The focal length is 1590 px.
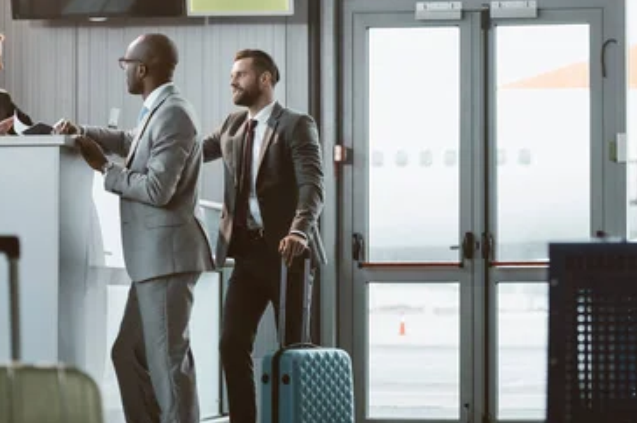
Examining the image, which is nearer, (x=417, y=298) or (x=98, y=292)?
(x=98, y=292)

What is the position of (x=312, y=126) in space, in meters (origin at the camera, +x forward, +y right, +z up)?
(6.72, -0.03, 0.36)

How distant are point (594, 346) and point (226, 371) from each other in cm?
355

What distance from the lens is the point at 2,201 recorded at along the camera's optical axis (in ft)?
18.5

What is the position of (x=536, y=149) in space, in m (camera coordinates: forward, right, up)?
(9.13, 1.25, 0.36)

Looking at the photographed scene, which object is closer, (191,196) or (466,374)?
(191,196)

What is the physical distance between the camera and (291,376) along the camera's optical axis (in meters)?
6.23

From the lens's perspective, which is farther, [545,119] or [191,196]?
[545,119]

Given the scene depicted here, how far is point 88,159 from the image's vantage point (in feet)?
18.9

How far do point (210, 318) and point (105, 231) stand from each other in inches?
57.1

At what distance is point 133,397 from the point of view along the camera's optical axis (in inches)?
238

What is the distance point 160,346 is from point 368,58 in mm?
3871

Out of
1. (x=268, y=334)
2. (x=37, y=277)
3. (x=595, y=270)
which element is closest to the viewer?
(x=595, y=270)

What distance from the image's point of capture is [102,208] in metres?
6.18

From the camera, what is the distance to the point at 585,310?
3.16 meters

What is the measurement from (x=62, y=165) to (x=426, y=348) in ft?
12.7

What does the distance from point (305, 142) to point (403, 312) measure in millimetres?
2676

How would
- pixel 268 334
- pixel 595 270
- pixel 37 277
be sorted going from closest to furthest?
1. pixel 595 270
2. pixel 37 277
3. pixel 268 334

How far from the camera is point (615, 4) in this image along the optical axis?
9.05m

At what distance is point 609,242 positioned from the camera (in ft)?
10.4

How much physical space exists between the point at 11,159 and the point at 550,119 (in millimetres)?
4235

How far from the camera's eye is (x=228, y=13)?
29.7ft

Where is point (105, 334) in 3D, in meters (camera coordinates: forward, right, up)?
(6.18, -0.82, -0.48)
